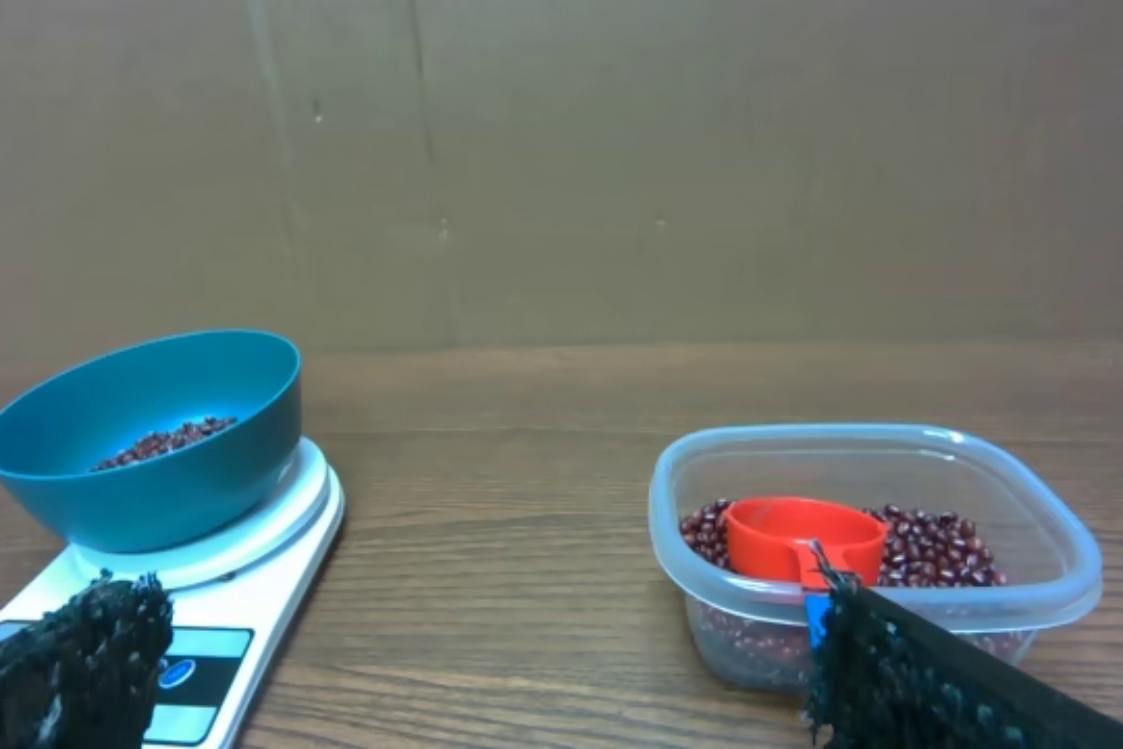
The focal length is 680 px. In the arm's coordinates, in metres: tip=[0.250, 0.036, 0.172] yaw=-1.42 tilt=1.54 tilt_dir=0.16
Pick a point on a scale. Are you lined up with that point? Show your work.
Scale: pixel (238, 562)
Going straight down, the gripper lands: below the picture
Error right in the picture ≈ -0.150 m
Error up in the picture ≈ 0.195 m
Picture right, in the arm's axes = (cos(yaw), sin(yaw)) = (cos(-1.42), sin(-1.42)) = (0.150, -0.989)
Picture up, in the arm's axes = (-sin(yaw), cos(yaw)) = (0.989, 0.150)
Move = error right · picture right + error up · picture up = -0.150 · (0.150, -0.989) + 0.195 · (0.989, 0.150) = (0.170, 0.178) m
New position = tip + move = (0.250, 0.036) + (0.170, 0.178) = (0.420, 0.214) m
Length of the move = √(0.170² + 0.178²) = 0.246 m
Lined up (within 0.02 m)? 0.246 ≥ 0.02, so no
